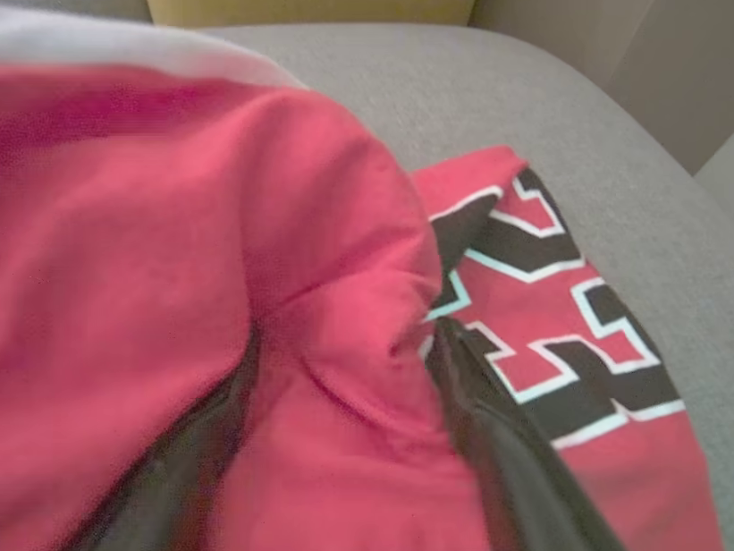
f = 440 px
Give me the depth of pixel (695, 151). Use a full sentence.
In this image, the depth of pixel (695, 151) is roughly 51cm.

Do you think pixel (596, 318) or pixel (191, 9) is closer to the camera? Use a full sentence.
Of the two, pixel (596, 318) and pixel (191, 9), the one nearest the camera is pixel (596, 318).

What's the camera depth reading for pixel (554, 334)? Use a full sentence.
Seen from the camera, pixel (554, 334) lies at a depth of 13cm.

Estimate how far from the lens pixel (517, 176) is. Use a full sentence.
From where the picture was taken, pixel (517, 176) is about 14cm away.

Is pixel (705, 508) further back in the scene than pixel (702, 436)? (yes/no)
no

